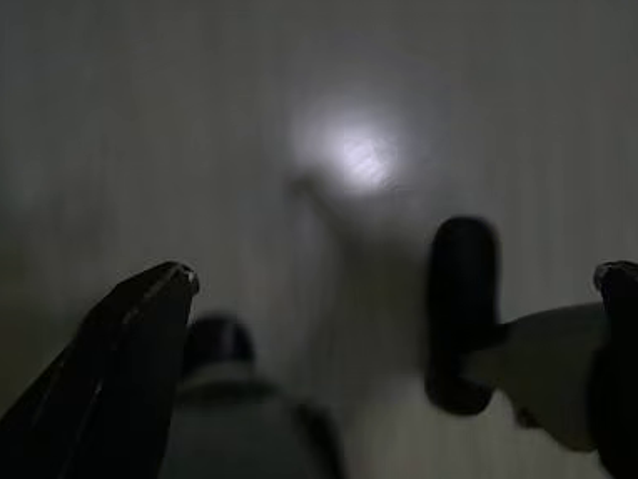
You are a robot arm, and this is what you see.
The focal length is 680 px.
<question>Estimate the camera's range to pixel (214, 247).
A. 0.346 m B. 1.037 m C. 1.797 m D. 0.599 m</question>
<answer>D</answer>
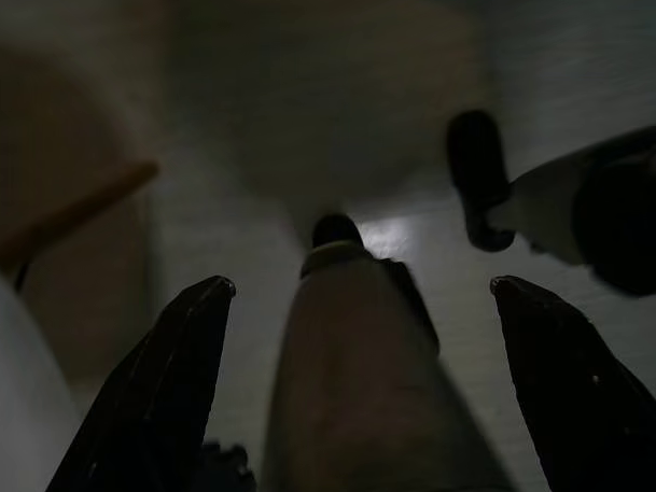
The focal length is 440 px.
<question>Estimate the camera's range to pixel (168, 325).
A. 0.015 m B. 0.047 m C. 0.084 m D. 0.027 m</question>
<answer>C</answer>
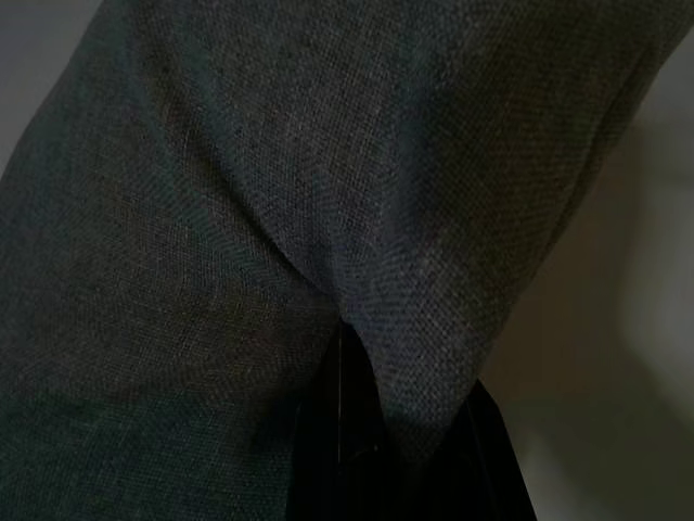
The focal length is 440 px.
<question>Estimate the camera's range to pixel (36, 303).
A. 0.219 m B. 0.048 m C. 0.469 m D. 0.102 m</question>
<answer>D</answer>
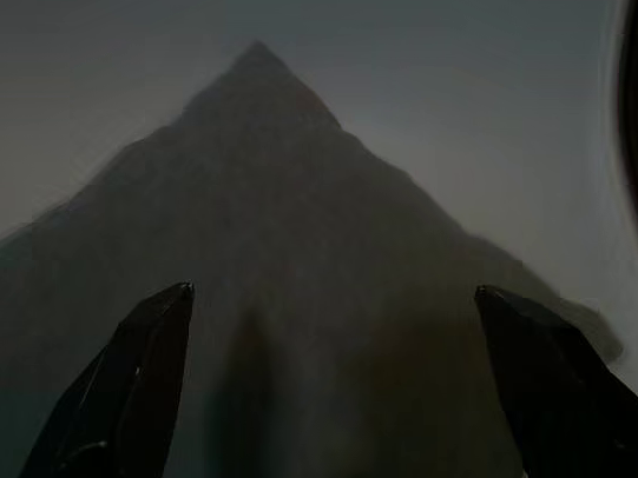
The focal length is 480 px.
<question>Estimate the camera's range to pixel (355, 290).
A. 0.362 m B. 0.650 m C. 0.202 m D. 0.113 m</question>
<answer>C</answer>
